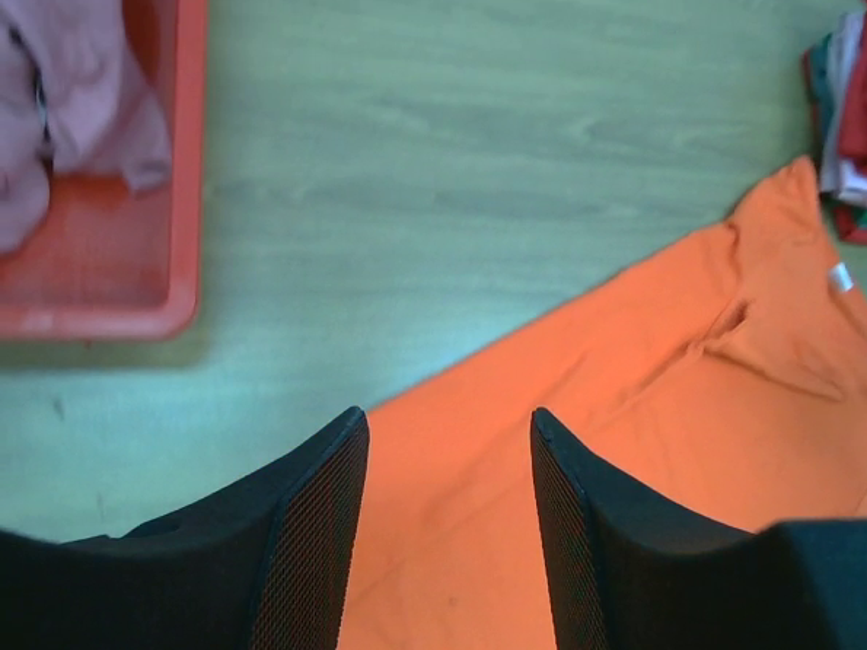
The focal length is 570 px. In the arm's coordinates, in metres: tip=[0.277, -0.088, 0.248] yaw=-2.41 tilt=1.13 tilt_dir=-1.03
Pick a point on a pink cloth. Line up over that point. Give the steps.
Pink cloth: pixel (105, 121)
Spot straight below the gripper: (324, 451)
Error right in the picture ≈ -0.132 m
Error up in the picture ≈ 0.171 m
Picture right, in the arm's axes = (cos(yaw), sin(yaw)) = (cos(-2.41), sin(-2.41)) = (-0.744, -0.668)
Picture up, in the arm's axes = (-sin(yaw), cos(yaw)) = (0.668, -0.744)
Move = error right * picture right + error up * picture up = -0.132 * (-0.744, -0.668) + 0.171 * (0.668, -0.744) = (0.212, -0.039) m
Target = tip + move = (0.277, -0.088) + (0.212, -0.039) = (0.489, -0.127) m
Length of the move = sqrt(0.212^2 + (-0.039)^2) = 0.216 m
Lined up before moving (within 0.02 m)? 0.216 >= 0.02, so no
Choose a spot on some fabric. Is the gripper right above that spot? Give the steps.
Fabric: pixel (749, 388)
Spot straight below the gripper: (324, 451)
Error right in the picture ≈ 0.366 m
Error up in the picture ≈ 0.059 m
Picture right, in the arm's axes = (cos(yaw), sin(yaw)) = (cos(-2.41), sin(-2.41)) = (-0.744, -0.668)
Picture up, in the arm's axes = (-sin(yaw), cos(yaw)) = (0.668, -0.744)
Move = error right * picture right + error up * picture up = 0.366 * (-0.744, -0.668) + 0.059 * (0.668, -0.744) = (-0.233, -0.288) m
Target = tip + move = (0.277, -0.088) + (-0.233, -0.288) = (0.044, -0.376) m
Length of the move = sqrt((-0.233)^2 + (-0.288)^2) = 0.370 m
Lined up (within 0.02 m)? 0.370 >= 0.02, so no
